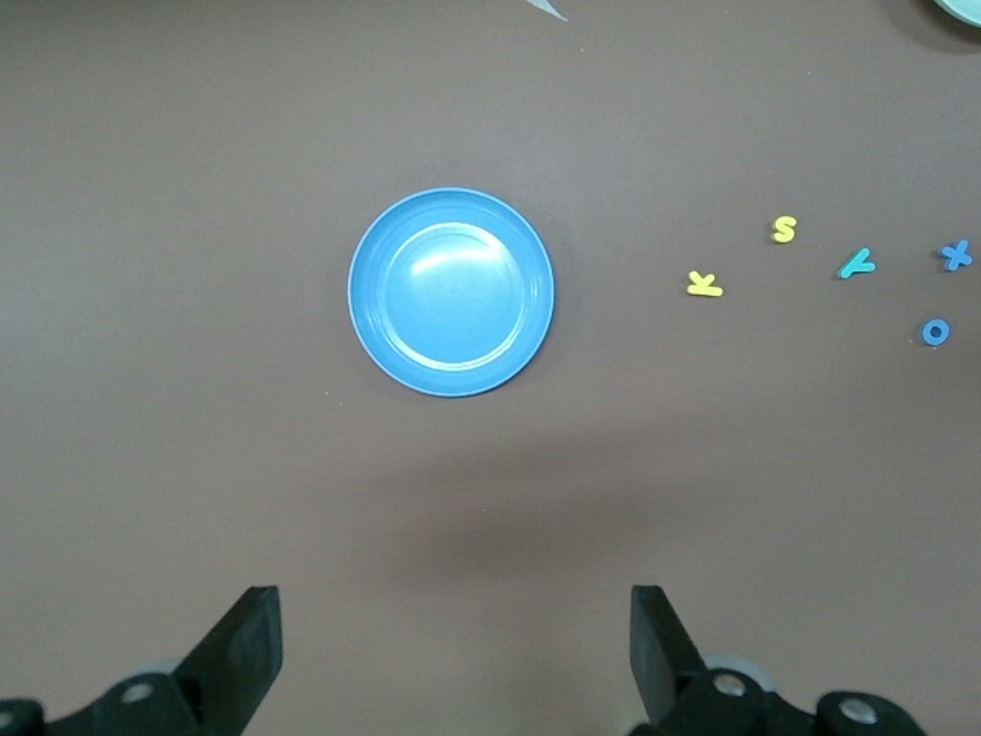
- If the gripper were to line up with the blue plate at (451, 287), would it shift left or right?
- Left
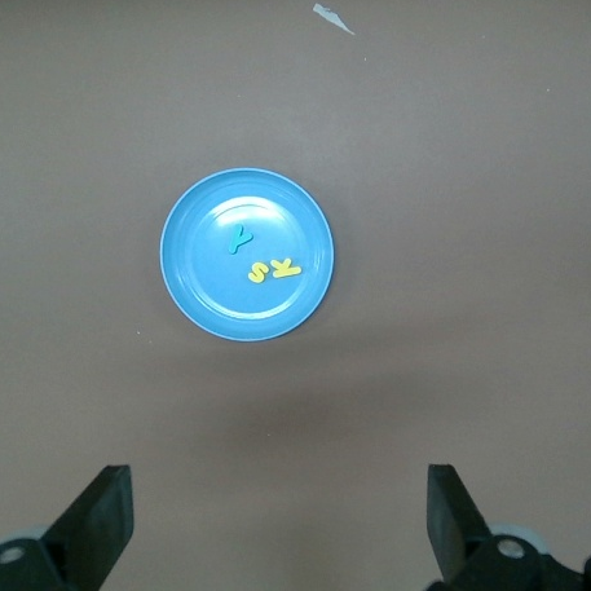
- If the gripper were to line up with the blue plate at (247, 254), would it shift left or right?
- Left
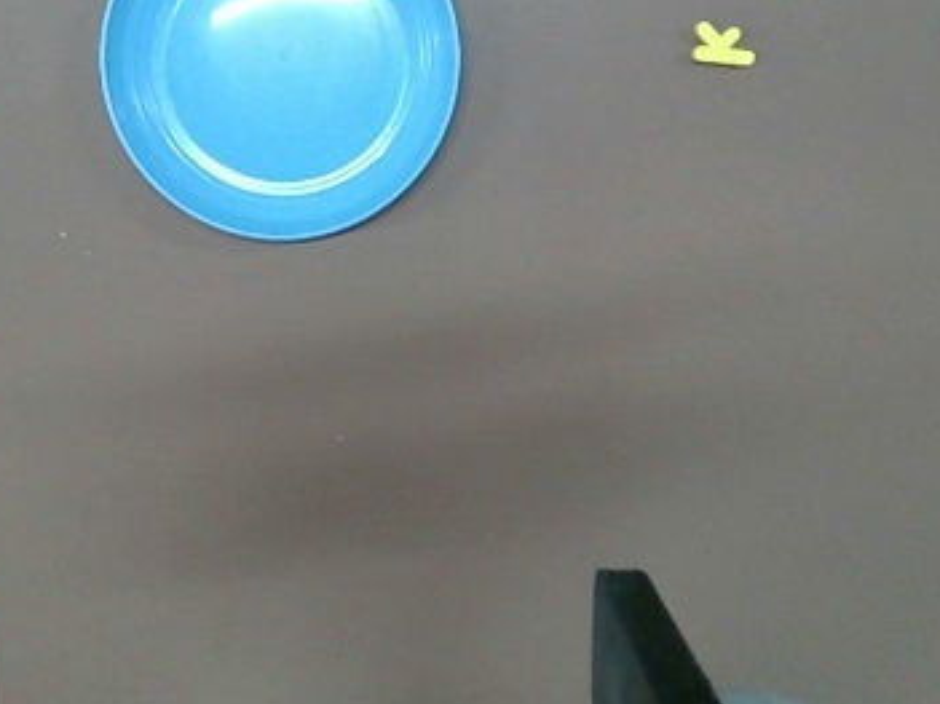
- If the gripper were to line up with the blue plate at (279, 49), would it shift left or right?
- Left
